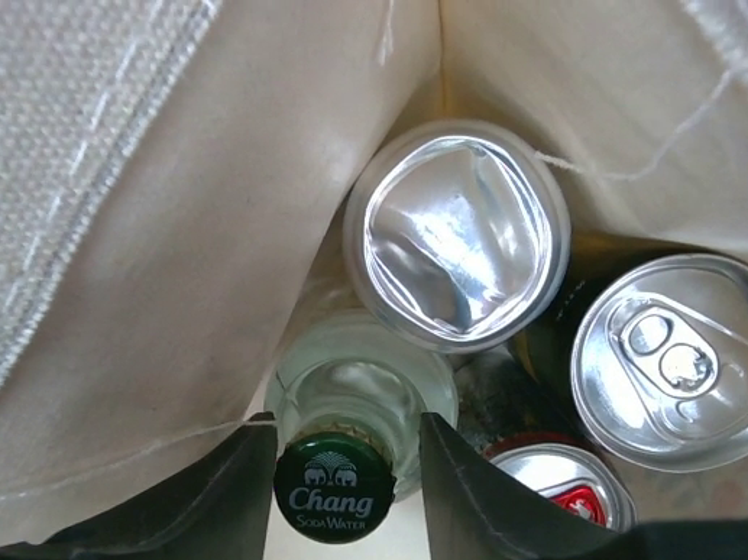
In the camera's view, shifting the gripper which way, right or left, would narrow the sideways gap to the red-tabbed can near (507, 418)?

right

From the camera's view, a person staring at the beverage can near (456, 225) hears 'look at the green cap near (333, 481)'. Which way do they turn, right or left?

left

Moving the red-tabbed can near (507, 418) the least distance sideways to touch a side border, which border, right or left, would it touch?

right

